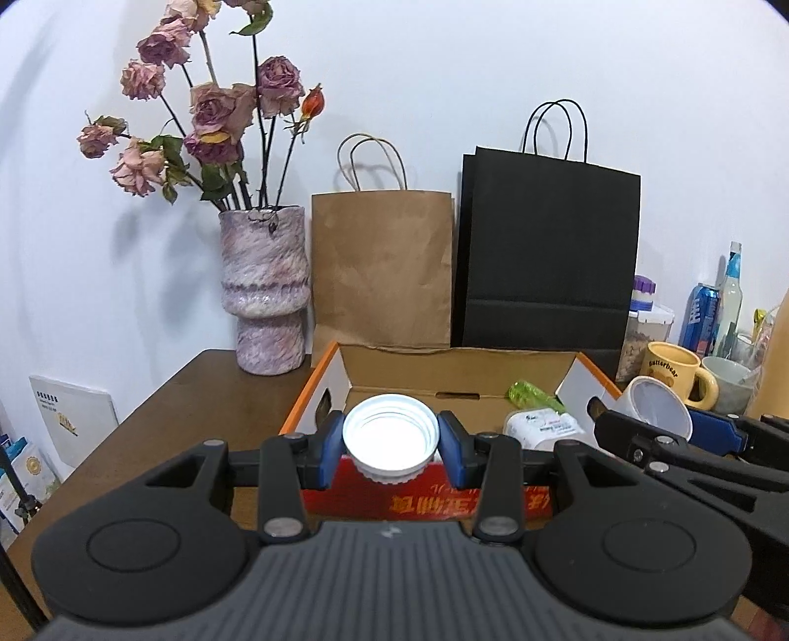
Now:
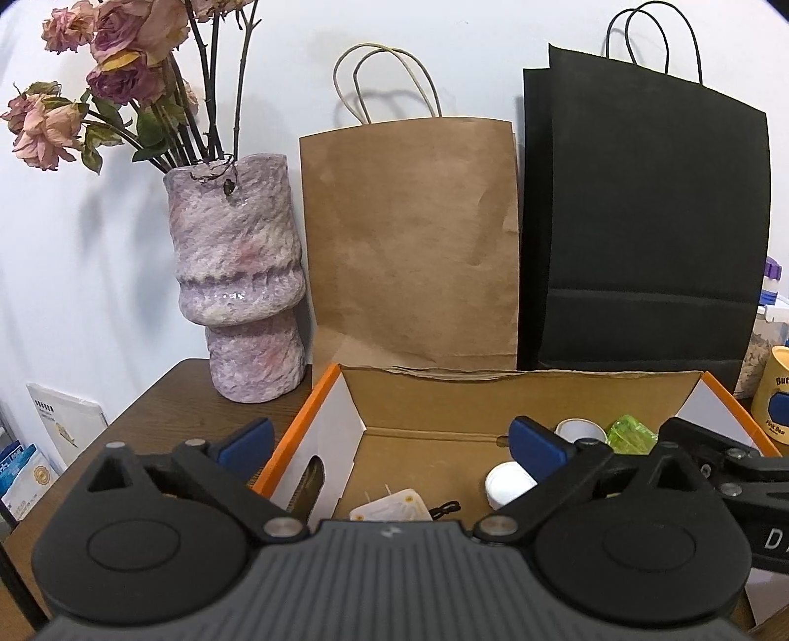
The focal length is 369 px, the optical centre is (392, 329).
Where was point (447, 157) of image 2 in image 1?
[409, 215]
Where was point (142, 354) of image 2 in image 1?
[164, 347]
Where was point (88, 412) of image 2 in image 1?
[96, 401]
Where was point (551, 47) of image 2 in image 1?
[477, 148]
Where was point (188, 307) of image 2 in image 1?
[233, 304]
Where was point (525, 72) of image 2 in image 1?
[465, 156]
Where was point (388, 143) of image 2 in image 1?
[372, 205]
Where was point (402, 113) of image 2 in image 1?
[380, 181]
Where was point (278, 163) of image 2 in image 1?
[300, 213]
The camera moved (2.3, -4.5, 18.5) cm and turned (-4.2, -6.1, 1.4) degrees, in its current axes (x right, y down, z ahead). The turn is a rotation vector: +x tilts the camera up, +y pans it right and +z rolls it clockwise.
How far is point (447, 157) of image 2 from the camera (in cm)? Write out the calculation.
Match in image 1: (409, 215)
Lens distortion: too large to triangulate
Depth by eye ≈ 29.6 cm
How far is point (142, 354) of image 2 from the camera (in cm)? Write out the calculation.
Match in image 1: (164, 347)
Lens distortion: too large to triangulate
Depth by eye ≈ 51.6 cm
